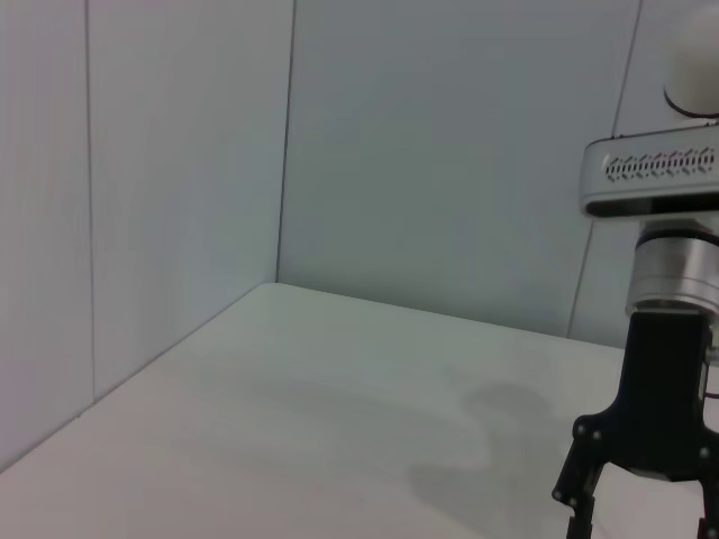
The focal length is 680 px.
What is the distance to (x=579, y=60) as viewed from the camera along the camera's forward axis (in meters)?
0.756

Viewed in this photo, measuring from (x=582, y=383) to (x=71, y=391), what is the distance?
0.503 m

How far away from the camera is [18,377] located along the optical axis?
486 mm

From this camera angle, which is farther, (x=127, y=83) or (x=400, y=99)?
(x=400, y=99)

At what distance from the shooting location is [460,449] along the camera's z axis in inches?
22.91

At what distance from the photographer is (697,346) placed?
0.390 meters

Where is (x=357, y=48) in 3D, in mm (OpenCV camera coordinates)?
(7, -264, 811)

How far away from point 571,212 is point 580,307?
12.0cm

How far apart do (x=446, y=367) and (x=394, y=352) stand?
0.197ft

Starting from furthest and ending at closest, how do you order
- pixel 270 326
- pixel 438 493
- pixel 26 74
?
1. pixel 270 326
2. pixel 438 493
3. pixel 26 74

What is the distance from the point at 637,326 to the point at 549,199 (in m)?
0.419

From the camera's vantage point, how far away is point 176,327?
693 millimetres

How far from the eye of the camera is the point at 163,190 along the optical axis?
2.007 feet

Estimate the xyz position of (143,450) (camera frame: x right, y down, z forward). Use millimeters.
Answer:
(-160, 137, 529)

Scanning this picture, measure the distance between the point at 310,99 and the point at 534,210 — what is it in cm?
30.3

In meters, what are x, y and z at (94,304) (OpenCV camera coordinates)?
(-0.206, 0.026, 0.552)

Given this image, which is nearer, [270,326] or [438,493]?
[438,493]

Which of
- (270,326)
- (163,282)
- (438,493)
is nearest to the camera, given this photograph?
(438,493)

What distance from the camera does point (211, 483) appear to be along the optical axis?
501 mm

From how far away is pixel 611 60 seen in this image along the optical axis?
748mm

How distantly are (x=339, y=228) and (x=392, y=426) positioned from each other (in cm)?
34.6

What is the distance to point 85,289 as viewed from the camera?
0.537m
